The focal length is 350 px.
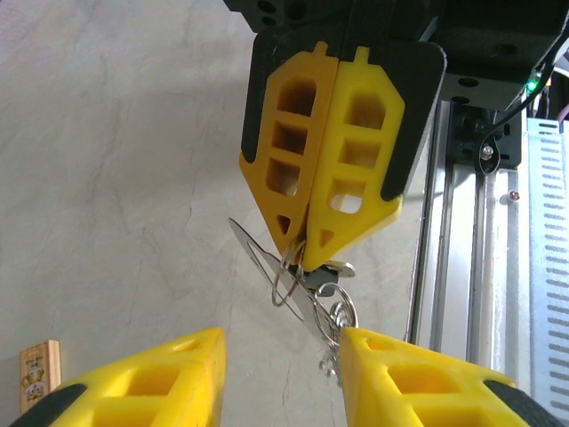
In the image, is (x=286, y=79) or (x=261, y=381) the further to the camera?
(x=261, y=381)

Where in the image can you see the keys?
(313, 289)

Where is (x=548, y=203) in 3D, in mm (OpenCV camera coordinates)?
(263, -11, 336)

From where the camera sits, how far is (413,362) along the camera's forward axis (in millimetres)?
72

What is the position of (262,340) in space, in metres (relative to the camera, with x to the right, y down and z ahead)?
(-0.015, 0.113, 0.315)

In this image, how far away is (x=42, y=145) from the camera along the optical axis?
441 mm

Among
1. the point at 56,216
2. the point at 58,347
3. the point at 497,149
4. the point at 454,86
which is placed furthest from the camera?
the point at 56,216

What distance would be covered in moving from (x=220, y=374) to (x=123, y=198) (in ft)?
1.16

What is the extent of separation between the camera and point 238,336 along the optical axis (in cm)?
31.9

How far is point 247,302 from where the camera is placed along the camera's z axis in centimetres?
33.0

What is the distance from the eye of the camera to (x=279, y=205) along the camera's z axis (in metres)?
0.11

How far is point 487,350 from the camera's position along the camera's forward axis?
291 millimetres

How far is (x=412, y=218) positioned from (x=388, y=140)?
0.906 ft

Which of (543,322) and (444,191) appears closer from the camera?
(543,322)

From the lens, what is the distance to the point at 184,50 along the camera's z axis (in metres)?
0.48

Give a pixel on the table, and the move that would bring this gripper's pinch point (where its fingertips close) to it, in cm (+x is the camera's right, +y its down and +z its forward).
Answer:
(107, 178), offset (-20.3, -7.8, 31.6)

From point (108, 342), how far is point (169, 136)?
23.7 centimetres

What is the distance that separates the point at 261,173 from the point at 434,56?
0.06 m

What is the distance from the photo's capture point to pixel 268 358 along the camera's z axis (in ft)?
1.01
